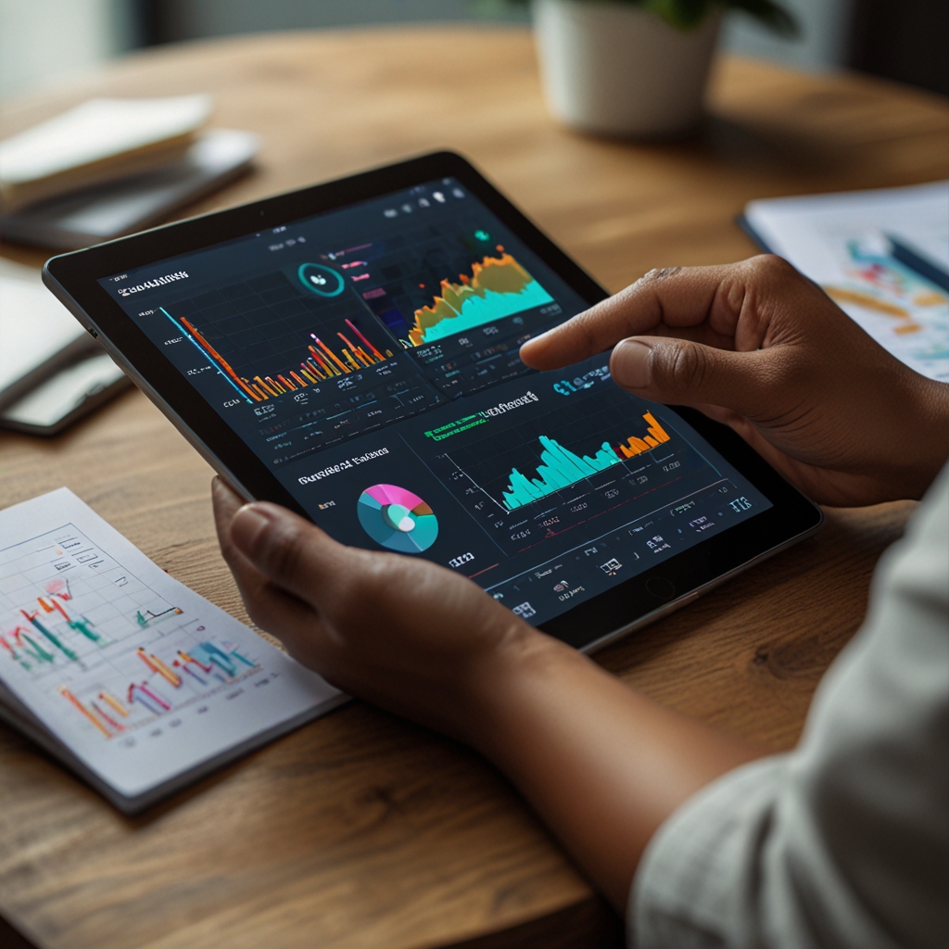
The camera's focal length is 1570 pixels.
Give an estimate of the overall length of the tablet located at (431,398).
Best guess, 240 millimetres.
